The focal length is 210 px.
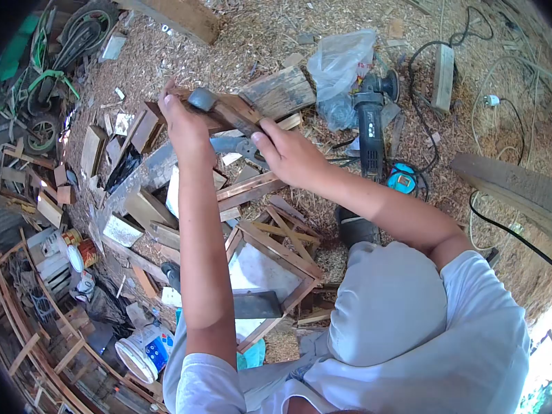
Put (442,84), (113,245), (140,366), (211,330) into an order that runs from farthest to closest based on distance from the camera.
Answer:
(113,245)
(140,366)
(442,84)
(211,330)

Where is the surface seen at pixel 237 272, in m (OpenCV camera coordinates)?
(-0.089, 0.147, 0.461)

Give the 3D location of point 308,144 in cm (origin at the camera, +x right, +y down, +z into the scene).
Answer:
(5.1, -9.9, 32.4)

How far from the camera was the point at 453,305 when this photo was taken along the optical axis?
0.126m

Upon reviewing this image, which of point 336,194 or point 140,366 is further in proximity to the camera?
point 140,366

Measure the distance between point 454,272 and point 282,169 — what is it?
0.888 feet

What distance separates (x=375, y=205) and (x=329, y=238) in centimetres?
35.7

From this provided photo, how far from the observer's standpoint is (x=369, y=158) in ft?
1.529

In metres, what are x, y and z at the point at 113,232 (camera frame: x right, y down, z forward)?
(-0.775, 0.111, 0.788)

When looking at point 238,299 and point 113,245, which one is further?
point 113,245

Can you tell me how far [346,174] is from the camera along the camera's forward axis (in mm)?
312

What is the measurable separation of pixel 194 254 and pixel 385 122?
20.94 inches

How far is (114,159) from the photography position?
2.248 ft

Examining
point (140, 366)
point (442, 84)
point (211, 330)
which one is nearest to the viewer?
point (211, 330)

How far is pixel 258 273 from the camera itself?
0.443 meters

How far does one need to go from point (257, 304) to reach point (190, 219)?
0.265 meters

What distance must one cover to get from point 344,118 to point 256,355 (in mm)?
949

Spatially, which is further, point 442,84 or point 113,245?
point 113,245

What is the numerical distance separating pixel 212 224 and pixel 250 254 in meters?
0.170

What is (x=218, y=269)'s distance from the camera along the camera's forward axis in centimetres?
28.8

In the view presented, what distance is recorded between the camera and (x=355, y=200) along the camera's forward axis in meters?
0.299

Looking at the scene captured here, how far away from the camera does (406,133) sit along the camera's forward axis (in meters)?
0.463

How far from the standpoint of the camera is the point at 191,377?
0.630 ft
